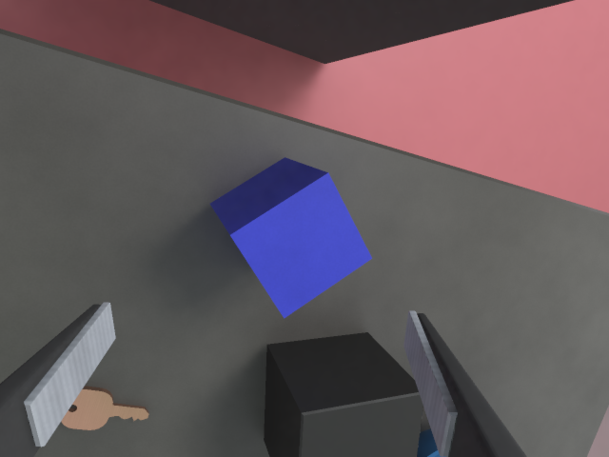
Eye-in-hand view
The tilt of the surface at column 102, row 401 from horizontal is 0°.
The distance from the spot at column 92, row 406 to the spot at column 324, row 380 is 4.5 inches.
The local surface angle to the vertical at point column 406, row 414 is 90°.
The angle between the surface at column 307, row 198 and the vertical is 90°.
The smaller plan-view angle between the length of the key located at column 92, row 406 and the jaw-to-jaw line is 20°.
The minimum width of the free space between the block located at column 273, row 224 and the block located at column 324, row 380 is 1.7 inches.
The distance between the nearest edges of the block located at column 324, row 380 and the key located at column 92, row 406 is 2.4 inches.
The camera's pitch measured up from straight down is 24°.
